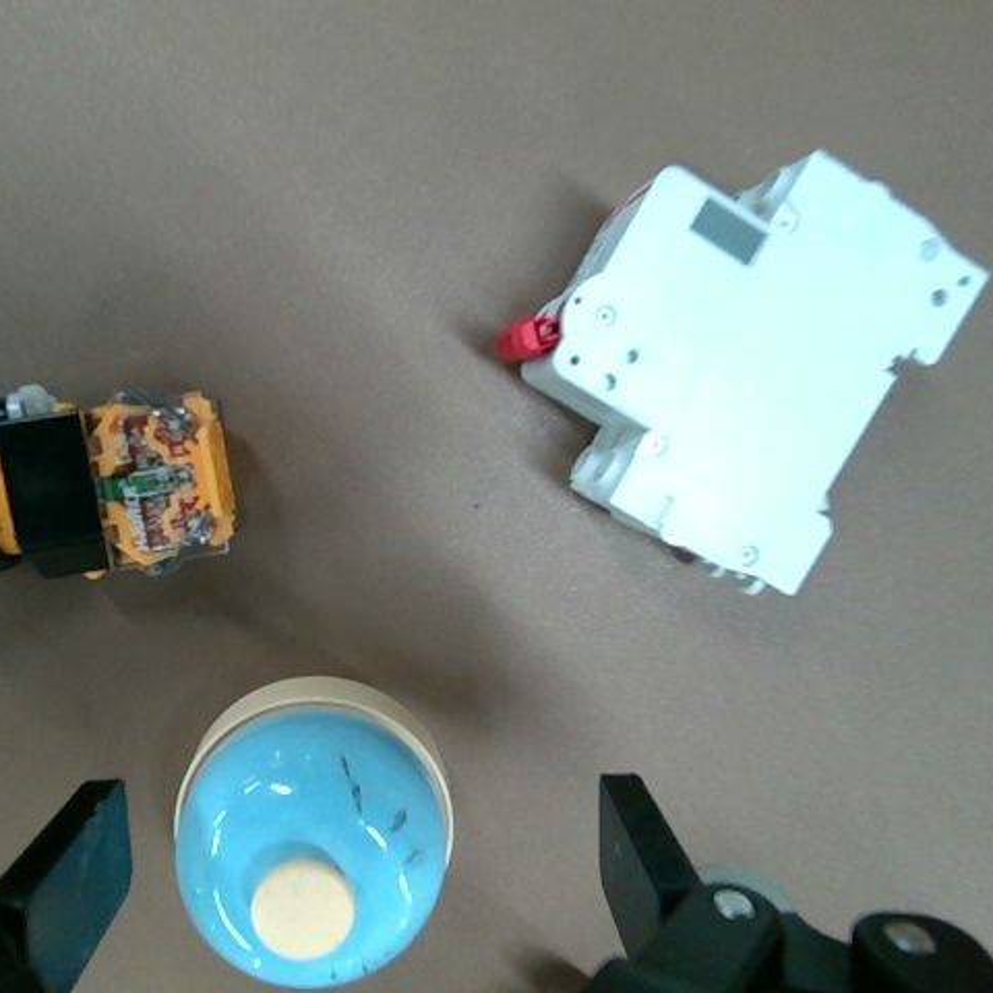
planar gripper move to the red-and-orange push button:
Left by 0.07 m, then up by 0.06 m
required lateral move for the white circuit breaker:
Right
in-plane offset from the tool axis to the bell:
Left by 0.01 m, then down by 0.01 m
